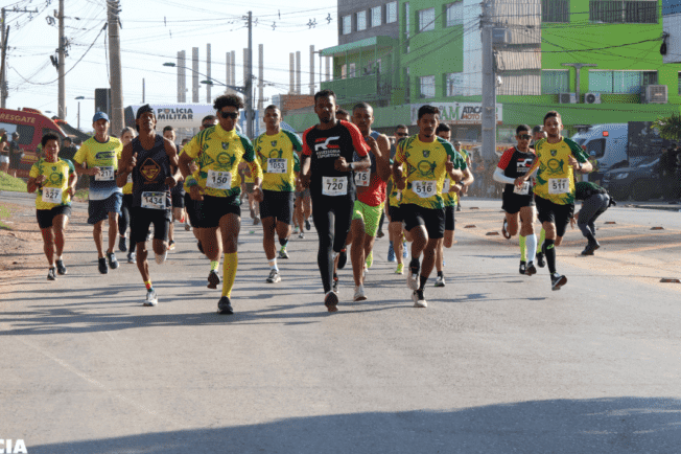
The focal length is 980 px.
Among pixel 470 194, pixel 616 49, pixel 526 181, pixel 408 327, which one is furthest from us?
pixel 616 49

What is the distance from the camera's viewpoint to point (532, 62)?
177 ft

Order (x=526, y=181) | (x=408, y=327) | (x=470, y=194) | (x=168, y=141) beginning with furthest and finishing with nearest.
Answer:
(x=470, y=194) > (x=526, y=181) > (x=168, y=141) > (x=408, y=327)

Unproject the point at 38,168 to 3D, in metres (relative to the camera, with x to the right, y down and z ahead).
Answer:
(-3.62, -0.69, 11.67)

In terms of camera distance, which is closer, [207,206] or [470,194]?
[207,206]

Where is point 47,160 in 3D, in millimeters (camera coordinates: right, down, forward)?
(-3522, -798, 11732)

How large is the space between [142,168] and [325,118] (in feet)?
6.21

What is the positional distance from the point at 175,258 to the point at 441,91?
1703 inches

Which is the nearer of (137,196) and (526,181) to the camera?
(137,196)

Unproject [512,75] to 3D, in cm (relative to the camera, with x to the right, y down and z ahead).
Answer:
(938, -824, 5397)

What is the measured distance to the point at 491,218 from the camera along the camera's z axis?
25.0 m

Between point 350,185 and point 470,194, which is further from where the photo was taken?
point 470,194

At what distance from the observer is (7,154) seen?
36273 mm

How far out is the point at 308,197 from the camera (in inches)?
696

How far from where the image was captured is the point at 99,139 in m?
12.3

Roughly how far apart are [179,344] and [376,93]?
2183 inches

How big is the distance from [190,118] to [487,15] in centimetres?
1278

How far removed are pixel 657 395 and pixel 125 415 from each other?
3.07m

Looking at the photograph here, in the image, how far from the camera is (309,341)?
25.1 ft

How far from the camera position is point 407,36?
2374 inches

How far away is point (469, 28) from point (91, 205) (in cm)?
4410

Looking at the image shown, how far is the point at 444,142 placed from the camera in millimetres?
9553

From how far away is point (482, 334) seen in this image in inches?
315
